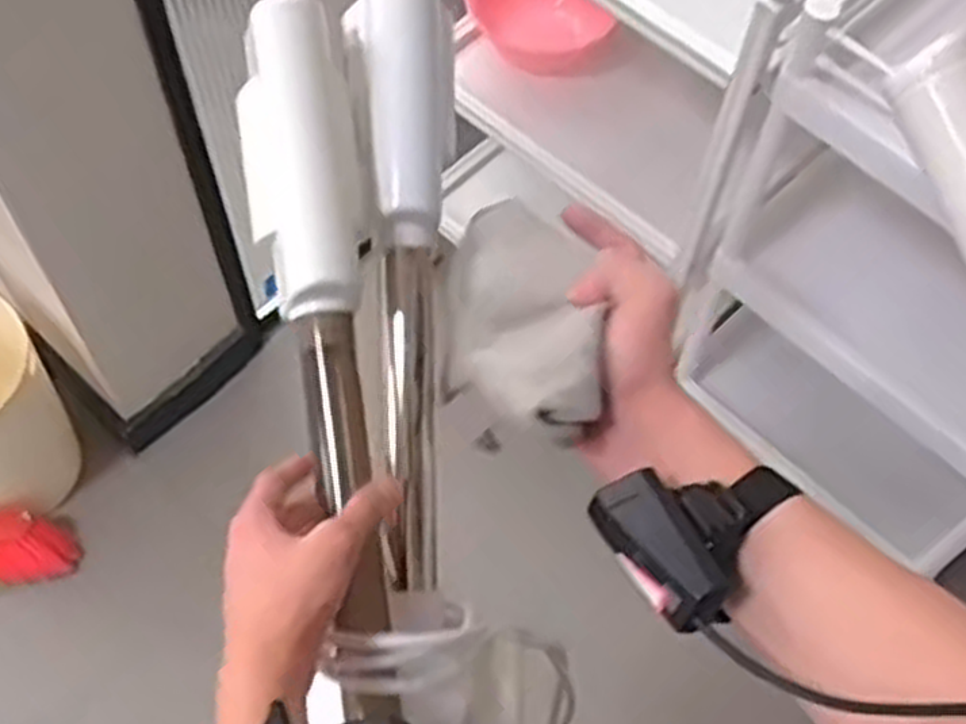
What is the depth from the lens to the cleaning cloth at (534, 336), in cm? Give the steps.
Edges: (522, 200), (522, 430)
Actual size parallel to the image plane ~ 11.7 cm
Size in pixels = 430 - 200 = 230 px
Focal length ~ 1070 px
Depth = focal length * actual size / size in pixels = 1070 * 11.7 / 230 = 54.4 cm
